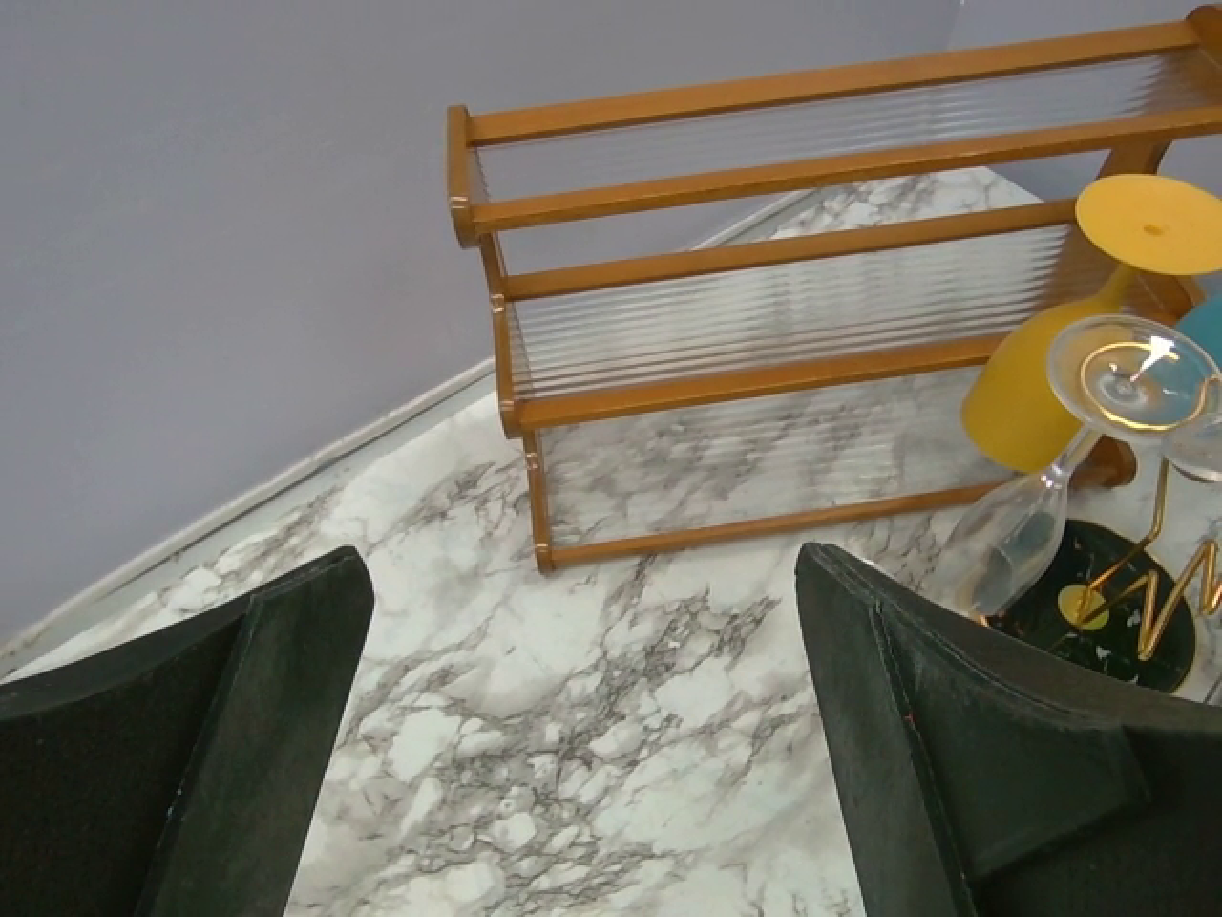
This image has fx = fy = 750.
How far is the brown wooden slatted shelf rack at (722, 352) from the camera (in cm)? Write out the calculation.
Actual size ≈ 33.4 cm
Edges: (830, 68), (890, 513)
Size in the image = √((890 − 830)² + (513 − 68)²) = 449 px
Distance = focal length × actual size ÷ size in the image = 750 × 33.4 ÷ 449 = 55.8 cm
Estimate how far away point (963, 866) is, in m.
0.08
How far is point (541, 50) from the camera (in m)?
0.57
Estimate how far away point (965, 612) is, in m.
0.54
